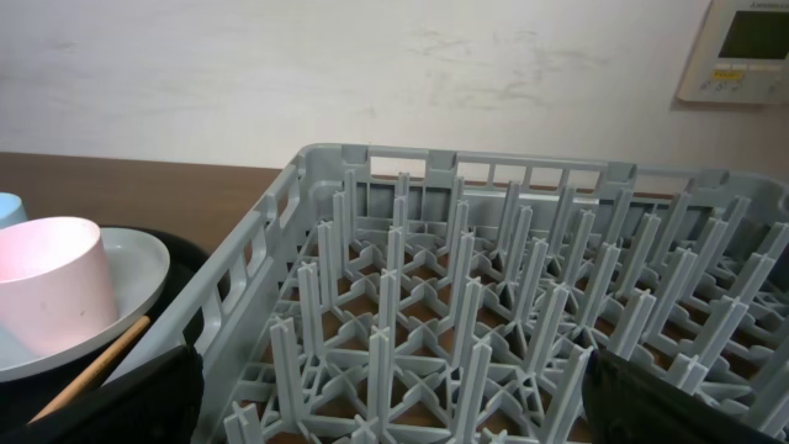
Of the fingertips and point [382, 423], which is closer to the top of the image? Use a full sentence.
The fingertips are nearer the top of the image than point [382, 423].
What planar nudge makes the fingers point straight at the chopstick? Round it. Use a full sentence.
In the plane normal to the approach direction, the tool must move to align with the chopstick by 21 cm left and 14 cm down.
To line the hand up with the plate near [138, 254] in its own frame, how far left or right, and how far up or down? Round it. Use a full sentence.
The alignment correction needed for the plate near [138, 254] in gripper coordinates is 26 cm left and 13 cm down.
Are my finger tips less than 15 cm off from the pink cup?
No.
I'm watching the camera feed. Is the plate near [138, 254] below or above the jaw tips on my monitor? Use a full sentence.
In the frame, the plate near [138, 254] is above the jaw tips.
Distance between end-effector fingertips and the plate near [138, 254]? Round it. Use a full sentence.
The separation between the fingertips and the plate measures 40 cm.
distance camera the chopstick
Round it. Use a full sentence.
In this image, the depth of the chopstick is roughly 28 cm.
